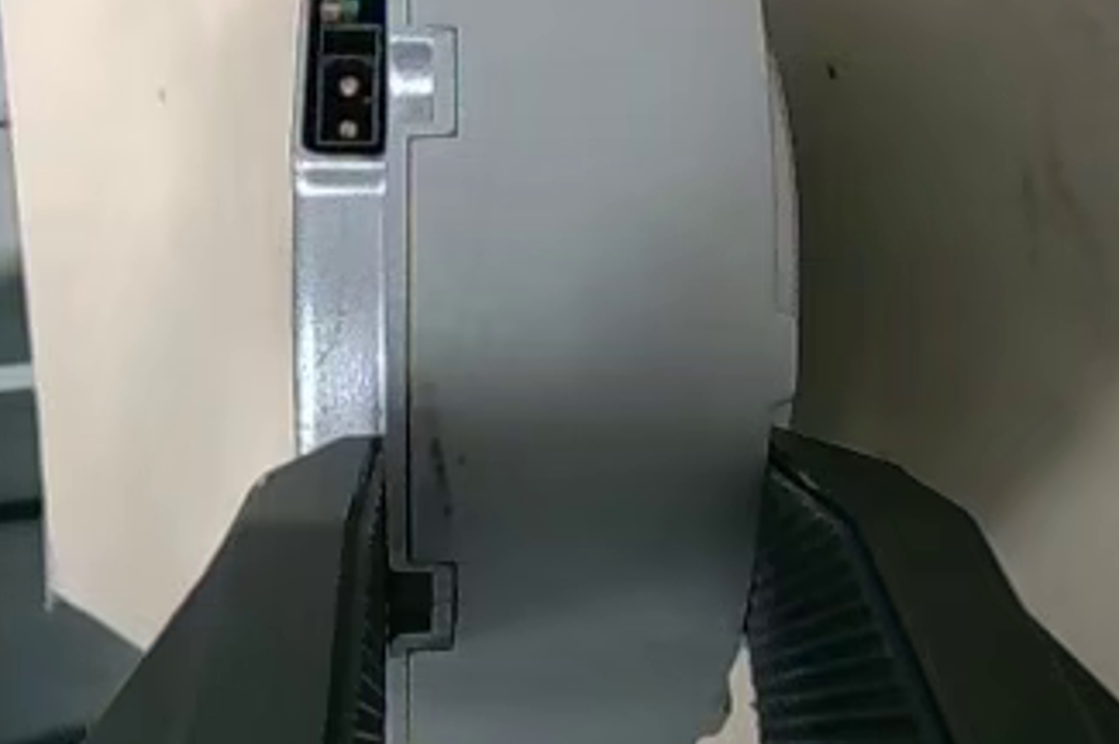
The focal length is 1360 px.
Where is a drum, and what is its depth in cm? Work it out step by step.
Position in the image: (573, 191)
Edge pixels: (297, 282), (797, 282)
Span in pixels = 797 − 297 = 500 px
Real span ≈ 3.5 cm
Distance from the camera = focal length × real span / span in pixels = 1360 × 3.5 / 500 = 9.5 cm
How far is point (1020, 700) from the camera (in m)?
0.07
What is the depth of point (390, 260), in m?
0.09
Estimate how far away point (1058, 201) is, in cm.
10.7
